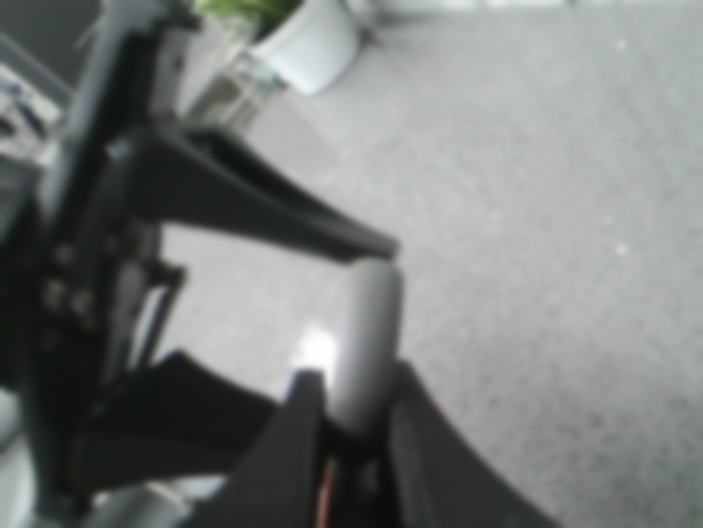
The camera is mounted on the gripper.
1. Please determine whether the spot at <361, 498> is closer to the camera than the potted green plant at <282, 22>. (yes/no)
Yes.
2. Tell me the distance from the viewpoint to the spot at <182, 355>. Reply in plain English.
The spot at <182, 355> sits about 19.7 cm away.
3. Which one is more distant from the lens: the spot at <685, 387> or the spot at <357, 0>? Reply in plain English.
The spot at <357, 0> sits farther back.
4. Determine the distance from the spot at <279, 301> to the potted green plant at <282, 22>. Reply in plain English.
The distance is about 52.7 cm.
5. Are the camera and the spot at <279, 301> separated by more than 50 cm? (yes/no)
Yes.
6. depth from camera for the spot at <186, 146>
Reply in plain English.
15.0 cm from the camera.
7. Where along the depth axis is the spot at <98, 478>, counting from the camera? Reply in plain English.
About 16.9 cm from the camera.
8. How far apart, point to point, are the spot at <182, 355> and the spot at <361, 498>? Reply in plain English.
It's about 12.0 cm.
